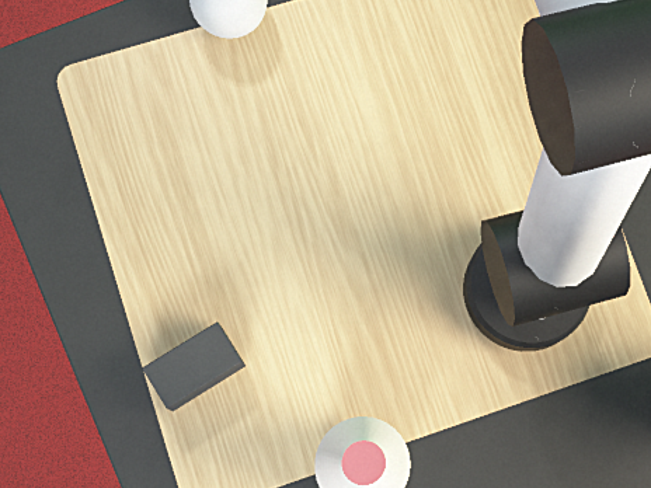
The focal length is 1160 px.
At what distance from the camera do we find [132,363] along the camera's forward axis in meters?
1.000

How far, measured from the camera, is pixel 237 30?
1016 mm

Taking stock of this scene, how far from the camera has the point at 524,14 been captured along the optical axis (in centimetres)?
105.9

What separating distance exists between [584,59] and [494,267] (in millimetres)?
333

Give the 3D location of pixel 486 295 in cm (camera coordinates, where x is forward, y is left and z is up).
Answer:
(97.1, -13.5, -4.3)

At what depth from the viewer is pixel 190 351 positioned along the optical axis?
962 mm

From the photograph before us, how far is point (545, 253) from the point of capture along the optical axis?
30.53 inches

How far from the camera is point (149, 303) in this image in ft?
3.313

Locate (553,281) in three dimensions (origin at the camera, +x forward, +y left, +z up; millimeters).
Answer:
(817, -162, -26)

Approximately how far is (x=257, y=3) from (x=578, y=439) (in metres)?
0.464

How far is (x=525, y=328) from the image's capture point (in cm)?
96.5

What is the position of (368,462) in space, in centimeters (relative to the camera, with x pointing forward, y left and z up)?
(78.8, -2.9, -14.8)

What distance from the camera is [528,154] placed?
3.386ft

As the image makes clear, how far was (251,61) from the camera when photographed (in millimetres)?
1053
